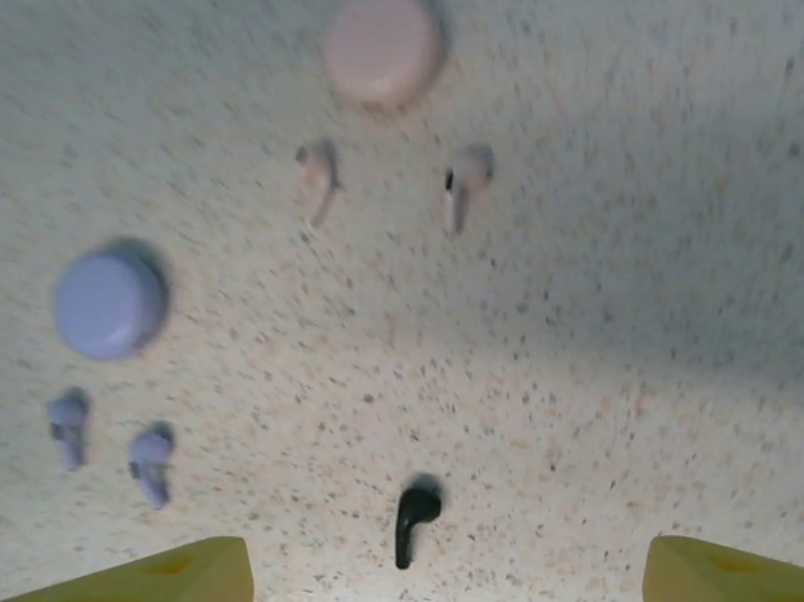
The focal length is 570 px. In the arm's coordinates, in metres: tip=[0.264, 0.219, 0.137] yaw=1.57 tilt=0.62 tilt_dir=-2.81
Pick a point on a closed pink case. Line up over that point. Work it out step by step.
Closed pink case: at (385, 48)
Spot straight below the gripper: (522, 485)
Error right in the picture ≈ -0.044 m
Error up in the picture ≈ 0.168 m
Picture right, in the arm's axes = (cos(yaw), sin(yaw)) = (cos(1.57), sin(1.57)) = (0.001, 1.000)
Picture up, in the arm's axes = (-sin(yaw), cos(yaw)) = (-1.000, 0.001)
Move = error right × picture right + error up × picture up = -0.044 × (0.001, 1.000) + 0.168 × (-1.000, 0.001) = (-0.168, -0.044) m
Target = tip + move = (0.264, 0.219) + (-0.168, -0.044) = (0.096, 0.175) m
Length of the move = √((-0.168)² + (-0.044)²) = 0.174 m
Already lined up (within 0.02 m)? 0.174 ≥ 0.02, so no
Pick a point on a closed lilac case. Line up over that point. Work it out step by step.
Closed lilac case: at (110, 303)
Spot straight below the gripper: (522, 485)
Error right in the picture ≈ -0.169 m
Error up in the picture ≈ 0.075 m
Picture right, in the arm's axes = (cos(yaw), sin(yaw)) = (cos(1.57), sin(1.57)) = (0.001, 1.000)
Picture up, in the arm's axes = (-sin(yaw), cos(yaw)) = (-1.000, 0.001)
Move = error right × picture right + error up × picture up = -0.169 × (0.001, 1.000) + 0.075 × (-1.000, 0.001) = (-0.075, -0.169) m
Target = tip + move = (0.264, 0.219) + (-0.075, -0.169) = (0.189, 0.050) m
Length of the move = √((-0.075)² + (-0.169)²) = 0.185 m
Already lined up (within 0.02 m)? 0.185 ≥ 0.02, so no
